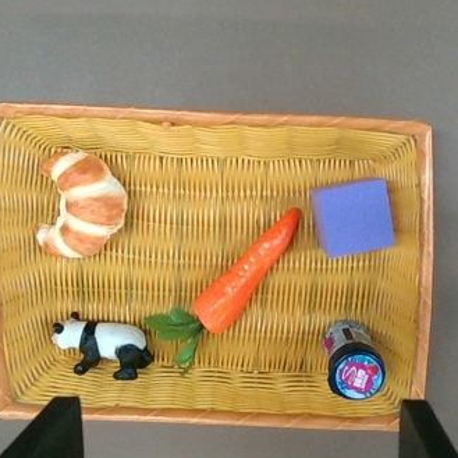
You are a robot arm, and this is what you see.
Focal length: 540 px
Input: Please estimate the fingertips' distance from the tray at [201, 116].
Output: 13.4 inches away.
